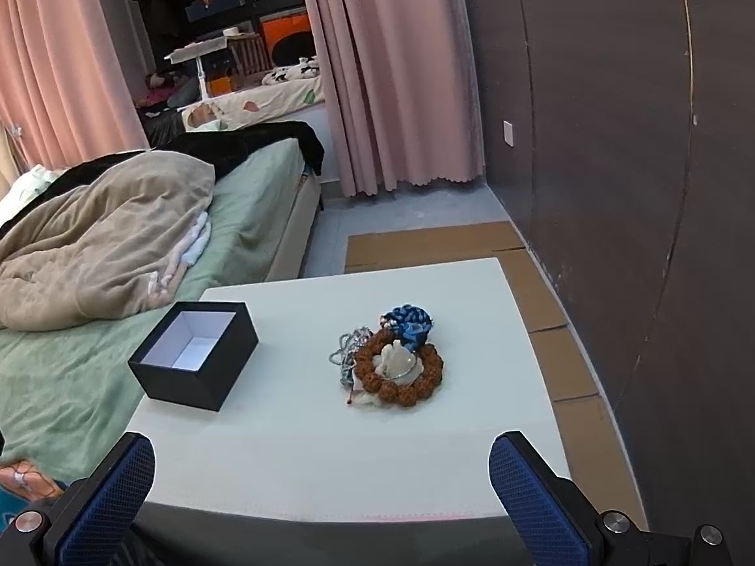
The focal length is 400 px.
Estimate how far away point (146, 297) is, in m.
0.625
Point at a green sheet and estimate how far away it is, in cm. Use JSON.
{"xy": [62, 395], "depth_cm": 49.7}
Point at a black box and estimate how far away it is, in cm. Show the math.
Position in the image: (196, 336)
Endpoints: (165, 400), (221, 302)
Span in pixels = √((221 - 165)² + (400 - 302)²) = 113 px
Actual span ≈ 13.5 cm
Distance = focal length · actual span / span in pixels = 400 · 13.5 / 113 = 47.8 cm
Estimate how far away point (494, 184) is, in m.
1.674
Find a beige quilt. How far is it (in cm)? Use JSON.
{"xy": [98, 254], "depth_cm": 71.5}
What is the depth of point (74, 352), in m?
0.573
